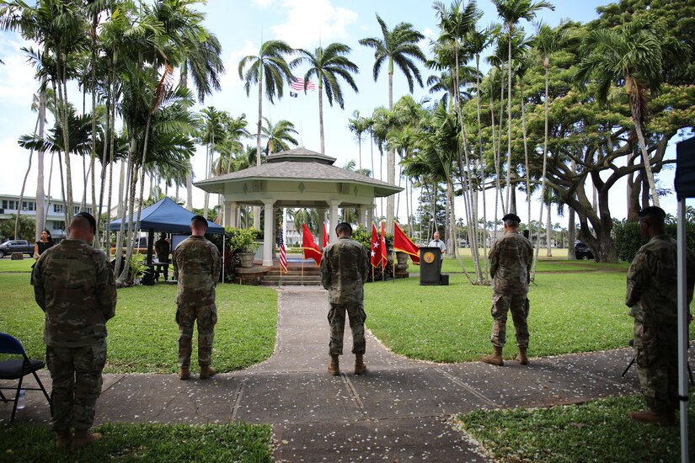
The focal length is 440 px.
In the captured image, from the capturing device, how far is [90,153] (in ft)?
53.1

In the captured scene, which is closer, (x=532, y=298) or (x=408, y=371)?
(x=408, y=371)

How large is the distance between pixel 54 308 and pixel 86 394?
2.47ft

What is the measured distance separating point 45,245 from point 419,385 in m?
11.9

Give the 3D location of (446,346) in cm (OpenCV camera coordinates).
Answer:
(156, 182, 695)

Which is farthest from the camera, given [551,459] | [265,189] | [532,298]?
[265,189]

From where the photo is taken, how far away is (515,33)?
1514 centimetres

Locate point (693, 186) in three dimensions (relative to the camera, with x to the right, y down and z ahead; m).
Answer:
(2.45, -0.32, 3.10)

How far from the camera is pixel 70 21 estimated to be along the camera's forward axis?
11828 mm

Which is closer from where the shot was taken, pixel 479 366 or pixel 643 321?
pixel 643 321

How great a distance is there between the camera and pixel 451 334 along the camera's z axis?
25.5 feet

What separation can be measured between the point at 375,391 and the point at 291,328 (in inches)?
159

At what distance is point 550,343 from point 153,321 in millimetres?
7305

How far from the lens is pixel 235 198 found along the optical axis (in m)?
19.9

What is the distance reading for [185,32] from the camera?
14.3 m

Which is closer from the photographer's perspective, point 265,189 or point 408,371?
point 408,371

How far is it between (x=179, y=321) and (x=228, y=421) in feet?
5.20

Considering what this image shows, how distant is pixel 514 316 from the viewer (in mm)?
5941

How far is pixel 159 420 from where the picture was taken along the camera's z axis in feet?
13.4

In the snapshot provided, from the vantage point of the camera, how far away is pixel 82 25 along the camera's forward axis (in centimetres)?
1233

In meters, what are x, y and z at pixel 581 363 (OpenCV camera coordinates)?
(3.22, 1.81, 6.04)

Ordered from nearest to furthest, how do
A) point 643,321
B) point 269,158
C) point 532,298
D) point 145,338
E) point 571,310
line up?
1. point 643,321
2. point 145,338
3. point 571,310
4. point 532,298
5. point 269,158

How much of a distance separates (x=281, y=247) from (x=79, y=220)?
12.2 metres
